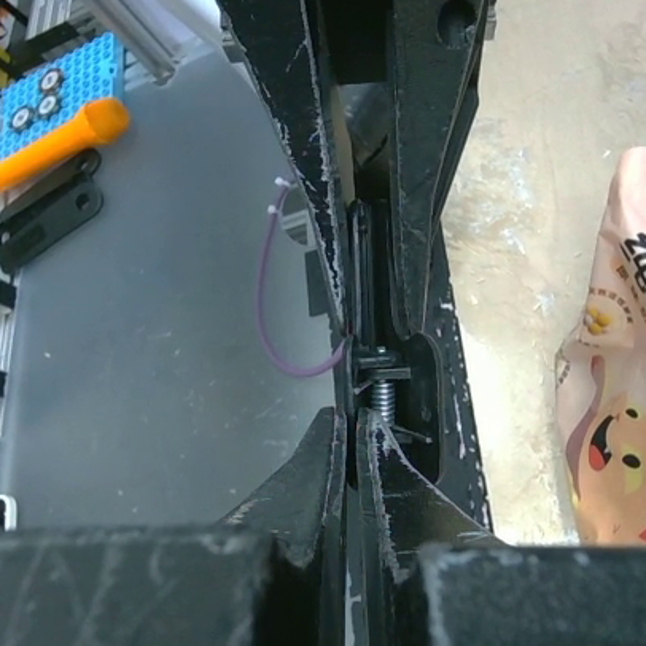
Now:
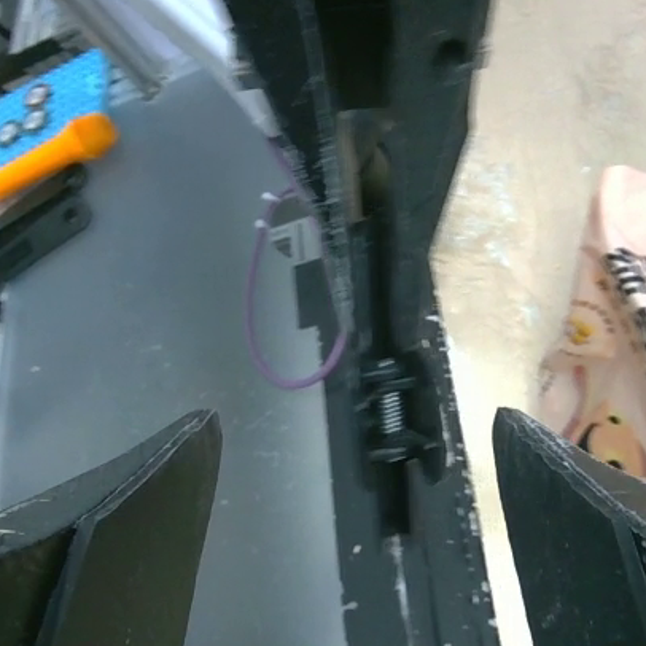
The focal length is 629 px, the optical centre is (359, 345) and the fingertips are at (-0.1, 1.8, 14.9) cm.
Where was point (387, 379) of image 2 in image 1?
[381, 367]
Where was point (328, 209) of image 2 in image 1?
[321, 188]
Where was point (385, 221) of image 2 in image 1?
[384, 203]
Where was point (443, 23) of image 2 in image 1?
out of view
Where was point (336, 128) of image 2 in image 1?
[328, 100]
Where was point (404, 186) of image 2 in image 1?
[400, 166]
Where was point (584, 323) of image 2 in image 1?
[602, 312]
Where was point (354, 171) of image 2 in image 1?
[348, 150]
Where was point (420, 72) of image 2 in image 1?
[423, 34]
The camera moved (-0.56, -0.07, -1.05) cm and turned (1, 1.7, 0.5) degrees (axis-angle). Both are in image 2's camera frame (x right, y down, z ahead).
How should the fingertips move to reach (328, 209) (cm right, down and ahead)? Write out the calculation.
In image 1: (321, 188)
Lens distortion: small
Without the rotation = (321, 188) rotated by (-1, -1.7, -0.5) degrees = (301, 200)
Parallax in x = 301 - 328 = -27 px
Pixels from centre = 301 - 359 = -58 px
Depth = (focal length × move right - pixels from centre × move ahead) / parallax = (629 × (-0.56) - (-58) × (-1.05)) / (-27) = (-352.24 - 60.9) / (-27) = -413.14 / (-27) = 15.3 cm
Right of the camera = (x - centre x) × depth / focal length = (328 - 359) × 15.3 / 629 = -0.8 cm
Down from the camera = (y - centre y) × depth / focal length = (209 - 345) × 15.3 / 629 = -3.3 cm
From the fingertips = (right, down, depth) - fingertips = (-0.8, -3.3, 15.3) - (-0.1, 1.8, 14.9) = (-0.7, -5.1, 0.4) cm
Would closing now pinch that exact spot? no
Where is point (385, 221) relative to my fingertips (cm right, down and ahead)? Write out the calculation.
In image 1: (384, 203)
Lens distortion: small
Without the rotation = (384, 203) rotated by (-1, -1.7, -0.5) degrees = (364, 214)
Parallax in x = 364 - 385 = -21 px
Pixels from centre = 364 - 359 = 5 px
Depth = (focal length × move right - pixels from centre × move ahead) / parallax = (629 × (-0.56) - 5 × (-1.05)) / (-21) = (-352.24 - (-5.25)) / (-21) = -346.99 / (-21) = 16.5 cm
Right of the camera = (x - centre x) × depth / focal length = (385 - 359) × 16.5 / 629 = 0.7 cm
Down from the camera = (y - centre y) × depth / focal length = (221 - 345) × 16.5 / 629 = -3.3 cm
From the fingertips = (right, down, depth) - fingertips = (0.7, -3.3, 16.5) - (-0.1, 1.8, 14.9) = (0.8, -5.1, 1.6) cm
Would closing now pinch that exact spot? no
